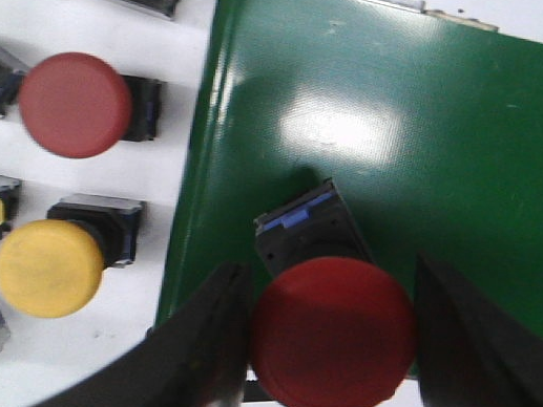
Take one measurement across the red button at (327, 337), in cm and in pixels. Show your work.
True size ~ 3.7 cm
Endpoints: (252, 337), (415, 337)
Size in pixels = 415 - 252 = 163 px
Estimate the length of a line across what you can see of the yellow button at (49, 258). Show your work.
True size ~ 3.7 cm
Endpoints: (49, 220), (49, 317)
Size in pixels = 317 - 220 = 97 px
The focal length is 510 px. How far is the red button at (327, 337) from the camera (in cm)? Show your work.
Depth = focal length * true size / size in pixels = 510 * 3.7 / 163 = 11.6 cm
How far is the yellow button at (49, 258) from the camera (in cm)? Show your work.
Depth = focal length * true size / size in pixels = 510 * 3.7 / 97 = 19.5 cm
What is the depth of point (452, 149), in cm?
21.2
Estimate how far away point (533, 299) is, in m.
0.226
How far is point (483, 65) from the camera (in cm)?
20.8
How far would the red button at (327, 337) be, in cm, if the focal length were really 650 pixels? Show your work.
Depth = focal length * true size / size in pixels = 650 * 3.7 / 163 = 14.8 cm
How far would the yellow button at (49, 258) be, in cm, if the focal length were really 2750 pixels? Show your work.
Depth = focal length * true size / size in pixels = 2750 * 3.7 / 97 = 104.9 cm
